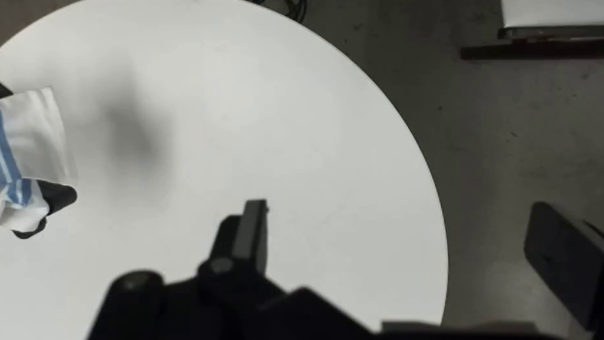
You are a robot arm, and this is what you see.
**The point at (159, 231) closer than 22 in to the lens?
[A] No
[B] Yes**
A

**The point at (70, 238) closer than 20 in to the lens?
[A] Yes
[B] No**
B

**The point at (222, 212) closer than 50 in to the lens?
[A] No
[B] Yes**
B

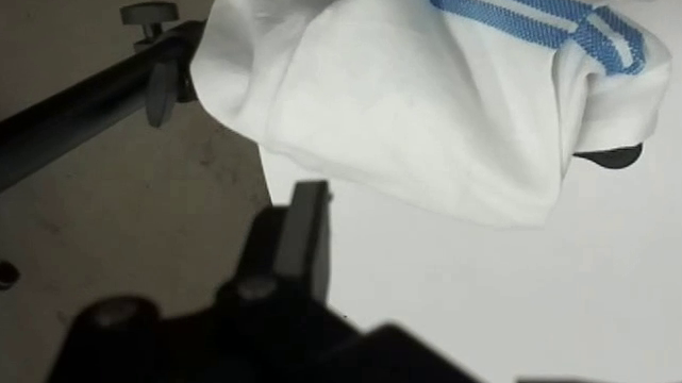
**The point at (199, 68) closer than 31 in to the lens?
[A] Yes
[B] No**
A

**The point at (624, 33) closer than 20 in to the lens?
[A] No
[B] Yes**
B

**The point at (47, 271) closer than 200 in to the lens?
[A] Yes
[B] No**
A

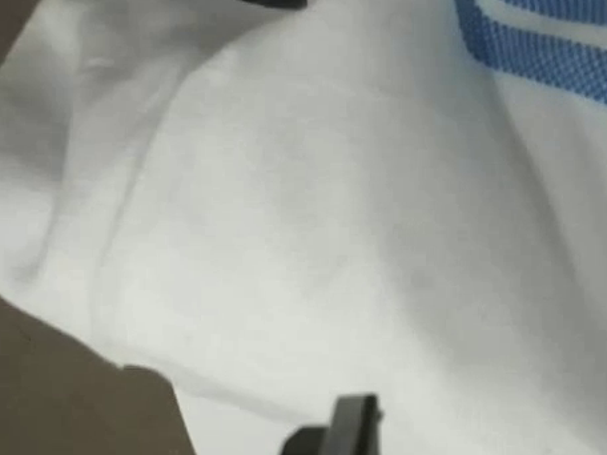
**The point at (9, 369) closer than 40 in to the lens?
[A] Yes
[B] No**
B

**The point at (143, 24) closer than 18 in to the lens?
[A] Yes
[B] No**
A

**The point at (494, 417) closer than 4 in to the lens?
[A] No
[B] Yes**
A

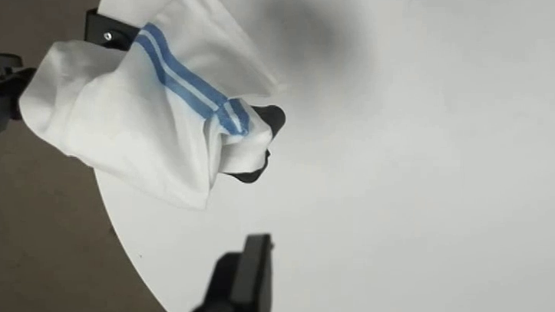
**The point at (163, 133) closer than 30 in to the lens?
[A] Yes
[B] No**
A

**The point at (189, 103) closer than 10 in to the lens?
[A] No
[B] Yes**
A

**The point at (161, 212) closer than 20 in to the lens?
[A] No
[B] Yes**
A

